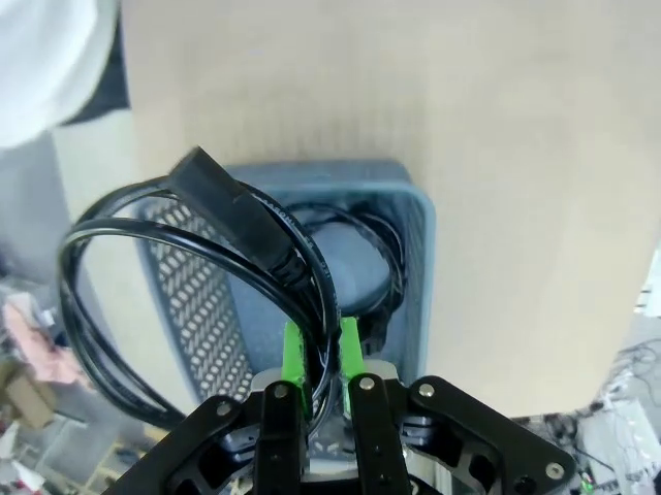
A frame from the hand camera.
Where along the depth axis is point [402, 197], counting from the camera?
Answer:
0.350 meters
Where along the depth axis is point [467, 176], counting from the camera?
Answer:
0.337 meters
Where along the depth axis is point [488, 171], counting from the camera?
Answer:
0.331 meters
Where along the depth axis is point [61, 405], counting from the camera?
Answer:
2.411 meters
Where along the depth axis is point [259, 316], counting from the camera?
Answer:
0.441 meters
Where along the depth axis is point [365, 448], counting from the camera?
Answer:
0.081 meters
